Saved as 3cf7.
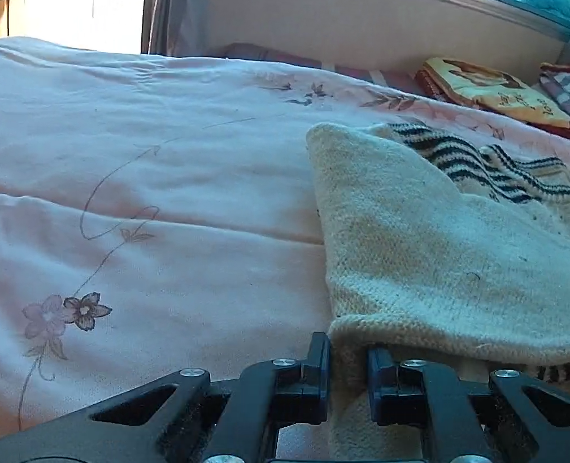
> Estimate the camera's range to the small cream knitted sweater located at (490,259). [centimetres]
~17.6 centimeters
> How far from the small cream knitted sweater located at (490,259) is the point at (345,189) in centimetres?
~7.7 centimeters
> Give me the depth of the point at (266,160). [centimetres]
~28.0 centimeters
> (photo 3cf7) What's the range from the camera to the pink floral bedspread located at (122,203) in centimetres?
~21.9 centimeters
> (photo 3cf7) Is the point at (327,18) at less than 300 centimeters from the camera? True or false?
True
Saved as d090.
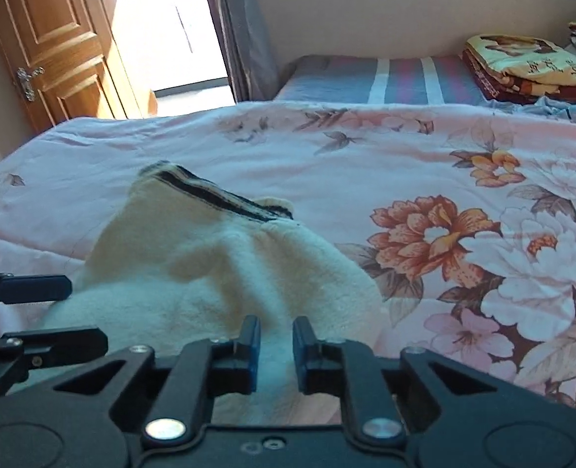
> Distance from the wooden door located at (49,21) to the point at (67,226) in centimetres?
~185.5 centimeters
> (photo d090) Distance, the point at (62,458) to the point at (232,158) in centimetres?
~40.5 centimeters
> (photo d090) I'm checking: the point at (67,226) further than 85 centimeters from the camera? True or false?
False
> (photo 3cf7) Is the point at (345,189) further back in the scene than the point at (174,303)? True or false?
True
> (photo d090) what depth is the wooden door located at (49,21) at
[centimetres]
~142.3 centimeters
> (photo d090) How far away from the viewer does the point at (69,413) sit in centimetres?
~5.5 centimeters
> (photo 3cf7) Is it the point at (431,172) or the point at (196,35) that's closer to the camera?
The point at (431,172)
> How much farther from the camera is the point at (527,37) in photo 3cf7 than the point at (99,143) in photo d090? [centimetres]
103.5 centimeters
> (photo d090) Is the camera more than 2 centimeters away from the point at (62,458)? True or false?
True
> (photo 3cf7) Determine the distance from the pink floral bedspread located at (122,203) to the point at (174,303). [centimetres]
~7.9 centimeters
